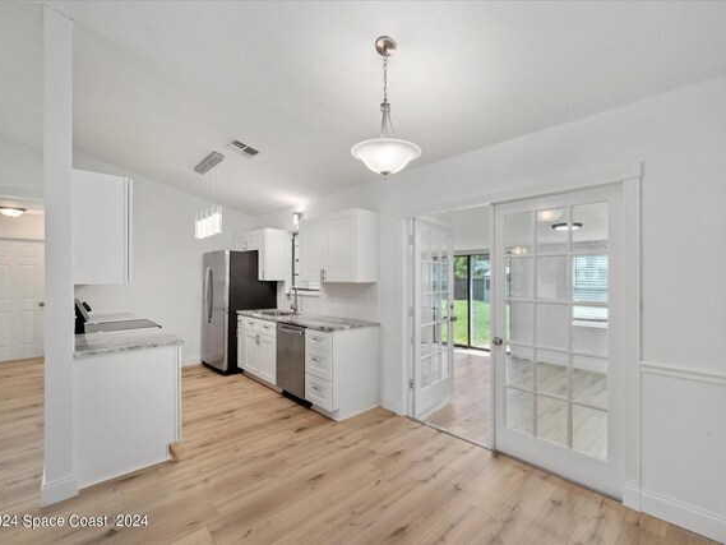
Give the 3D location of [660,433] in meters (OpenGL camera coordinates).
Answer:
(1.77, -0.96, -1.92)

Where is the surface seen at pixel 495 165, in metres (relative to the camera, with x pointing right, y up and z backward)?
(1.10, 0.89, -2.75)

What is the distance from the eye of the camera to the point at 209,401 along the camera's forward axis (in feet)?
13.2

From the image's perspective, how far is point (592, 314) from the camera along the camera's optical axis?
2.25 m

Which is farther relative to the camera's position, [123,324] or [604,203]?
[123,324]

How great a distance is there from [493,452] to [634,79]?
2776mm

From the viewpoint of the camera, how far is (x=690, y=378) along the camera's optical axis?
1.82m

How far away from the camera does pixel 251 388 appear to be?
4.49 metres

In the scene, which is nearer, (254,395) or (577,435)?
(577,435)

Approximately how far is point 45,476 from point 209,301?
3.40 metres

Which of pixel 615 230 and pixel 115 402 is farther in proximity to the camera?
pixel 115 402

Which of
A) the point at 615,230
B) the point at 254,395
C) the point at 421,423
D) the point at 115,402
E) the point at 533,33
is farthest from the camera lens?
the point at 254,395

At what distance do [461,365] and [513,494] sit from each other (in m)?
3.34

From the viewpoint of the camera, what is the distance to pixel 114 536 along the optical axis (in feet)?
6.45

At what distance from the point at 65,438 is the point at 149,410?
477 mm

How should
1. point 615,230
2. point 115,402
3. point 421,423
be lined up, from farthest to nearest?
point 421,423 → point 115,402 → point 615,230

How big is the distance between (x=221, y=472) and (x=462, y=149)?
10.5ft

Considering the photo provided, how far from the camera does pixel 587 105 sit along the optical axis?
6.94 feet

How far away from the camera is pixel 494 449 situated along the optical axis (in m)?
2.75

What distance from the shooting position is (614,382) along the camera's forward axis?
215cm

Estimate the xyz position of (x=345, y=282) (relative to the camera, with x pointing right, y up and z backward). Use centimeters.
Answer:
(-20, -12, -409)

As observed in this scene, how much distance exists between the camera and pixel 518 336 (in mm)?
2639

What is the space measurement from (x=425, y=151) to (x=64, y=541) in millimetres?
3547
